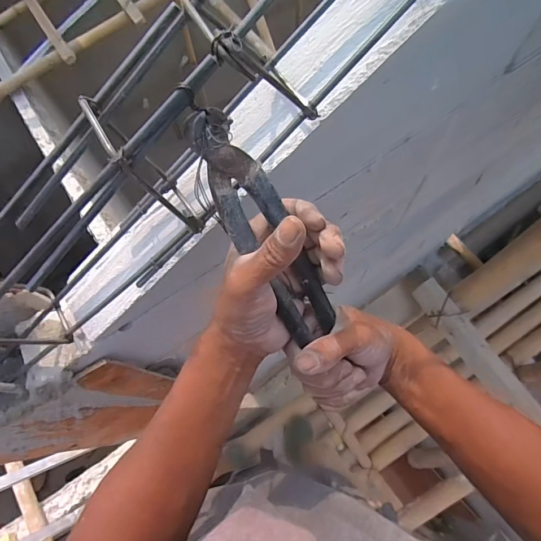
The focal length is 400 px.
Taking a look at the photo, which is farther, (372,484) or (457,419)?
(372,484)

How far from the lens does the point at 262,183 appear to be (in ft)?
0.926

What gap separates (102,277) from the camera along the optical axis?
1.363 feet

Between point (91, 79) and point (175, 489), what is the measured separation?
2.102 meters

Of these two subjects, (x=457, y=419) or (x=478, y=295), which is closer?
(x=457, y=419)

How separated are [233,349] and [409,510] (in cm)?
105.2

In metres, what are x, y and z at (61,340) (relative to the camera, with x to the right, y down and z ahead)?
(-0.209, 0.071, 0.398)

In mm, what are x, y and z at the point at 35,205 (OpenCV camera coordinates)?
(-180, -50, 304)

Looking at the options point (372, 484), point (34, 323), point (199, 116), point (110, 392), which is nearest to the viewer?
point (199, 116)

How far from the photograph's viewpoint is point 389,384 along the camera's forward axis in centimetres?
38.3

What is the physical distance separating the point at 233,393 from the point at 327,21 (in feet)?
1.058

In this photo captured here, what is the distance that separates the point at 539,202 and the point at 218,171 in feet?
5.587

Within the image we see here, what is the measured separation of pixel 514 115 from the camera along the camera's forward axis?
0.699 metres

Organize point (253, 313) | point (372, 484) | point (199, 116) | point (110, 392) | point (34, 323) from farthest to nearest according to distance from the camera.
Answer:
point (372, 484), point (110, 392), point (34, 323), point (253, 313), point (199, 116)

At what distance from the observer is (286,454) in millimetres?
1305

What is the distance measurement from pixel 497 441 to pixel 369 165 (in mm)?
323

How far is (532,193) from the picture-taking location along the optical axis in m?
1.575

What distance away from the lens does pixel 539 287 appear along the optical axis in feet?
4.744

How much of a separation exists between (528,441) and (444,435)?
6.6 centimetres

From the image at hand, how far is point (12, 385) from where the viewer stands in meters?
0.424

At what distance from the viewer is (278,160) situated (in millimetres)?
350

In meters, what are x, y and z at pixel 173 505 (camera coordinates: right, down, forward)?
(-0.077, 0.187, 0.315)
